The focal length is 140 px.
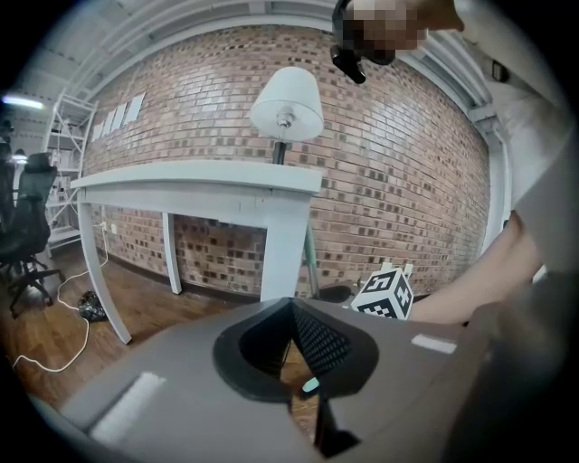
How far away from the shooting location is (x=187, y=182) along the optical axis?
158mm

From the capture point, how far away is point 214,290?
84.7cm

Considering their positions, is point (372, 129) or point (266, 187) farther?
point (372, 129)

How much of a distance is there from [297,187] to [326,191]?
2.202 ft

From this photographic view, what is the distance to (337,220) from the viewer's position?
0.787m

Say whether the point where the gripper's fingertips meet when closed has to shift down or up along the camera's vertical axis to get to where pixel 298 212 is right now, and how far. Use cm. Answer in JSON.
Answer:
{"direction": "up", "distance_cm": 7.7}

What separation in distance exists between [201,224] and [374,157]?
1.164m

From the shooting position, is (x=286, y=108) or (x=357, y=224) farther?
(x=357, y=224)

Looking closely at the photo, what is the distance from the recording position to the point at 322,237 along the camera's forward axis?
803 mm

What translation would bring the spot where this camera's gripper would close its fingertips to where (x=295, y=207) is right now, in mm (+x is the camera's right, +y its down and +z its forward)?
(0, -83, 57)

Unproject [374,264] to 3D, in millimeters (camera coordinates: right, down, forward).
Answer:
(596, 235, 856)

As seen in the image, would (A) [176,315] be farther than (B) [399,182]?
No

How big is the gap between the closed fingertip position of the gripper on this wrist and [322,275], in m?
0.807

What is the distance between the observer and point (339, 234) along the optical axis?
805 millimetres

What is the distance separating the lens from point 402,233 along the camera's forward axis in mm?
823

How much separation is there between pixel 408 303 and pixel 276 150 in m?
0.449

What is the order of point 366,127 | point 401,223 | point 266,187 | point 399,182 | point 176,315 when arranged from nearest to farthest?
point 266,187 < point 176,315 < point 366,127 < point 399,182 < point 401,223

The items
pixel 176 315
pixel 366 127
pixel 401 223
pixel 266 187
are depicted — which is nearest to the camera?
pixel 266 187

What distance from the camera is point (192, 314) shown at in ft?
2.203

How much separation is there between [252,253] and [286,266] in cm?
66.7

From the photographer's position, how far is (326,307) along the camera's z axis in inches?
3.49

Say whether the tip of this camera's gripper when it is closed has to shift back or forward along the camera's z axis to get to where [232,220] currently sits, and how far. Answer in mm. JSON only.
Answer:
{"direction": "forward", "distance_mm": 62}

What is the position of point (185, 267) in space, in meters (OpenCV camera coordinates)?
(-0.735, 0.256, 0.814)

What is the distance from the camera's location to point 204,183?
15.8 centimetres

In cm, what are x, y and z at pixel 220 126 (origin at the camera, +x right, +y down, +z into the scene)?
(-41.3, -63.2, 65.0)

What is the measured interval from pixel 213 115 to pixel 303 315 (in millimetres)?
1061

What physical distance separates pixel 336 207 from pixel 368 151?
1.379 feet
